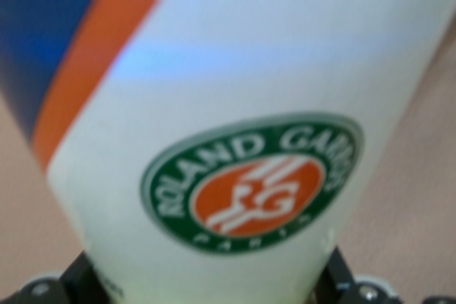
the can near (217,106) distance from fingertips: 0.13 m
